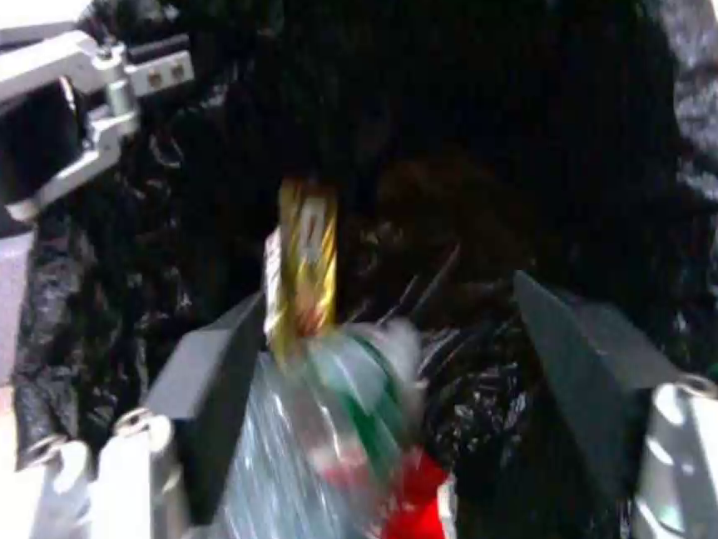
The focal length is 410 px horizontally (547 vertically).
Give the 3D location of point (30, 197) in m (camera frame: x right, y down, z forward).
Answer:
(-0.134, -0.022, 0.166)

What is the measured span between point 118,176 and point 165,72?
62 millimetres

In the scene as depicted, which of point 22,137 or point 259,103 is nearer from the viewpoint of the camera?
point 22,137

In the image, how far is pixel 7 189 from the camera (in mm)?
161

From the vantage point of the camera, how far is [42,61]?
15.5cm

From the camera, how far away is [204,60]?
219mm

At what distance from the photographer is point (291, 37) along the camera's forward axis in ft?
0.745

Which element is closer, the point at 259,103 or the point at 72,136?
the point at 72,136

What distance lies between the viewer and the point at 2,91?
0.149 metres

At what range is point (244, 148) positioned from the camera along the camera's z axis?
26.1 centimetres

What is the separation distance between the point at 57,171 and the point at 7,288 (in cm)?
54.8

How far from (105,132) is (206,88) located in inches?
2.59

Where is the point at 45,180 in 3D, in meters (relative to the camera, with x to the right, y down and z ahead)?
(-0.130, -0.028, 0.169)

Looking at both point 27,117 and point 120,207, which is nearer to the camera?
point 27,117

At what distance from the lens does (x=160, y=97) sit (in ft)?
0.691

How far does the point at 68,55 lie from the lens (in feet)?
0.526

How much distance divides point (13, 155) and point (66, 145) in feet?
0.061
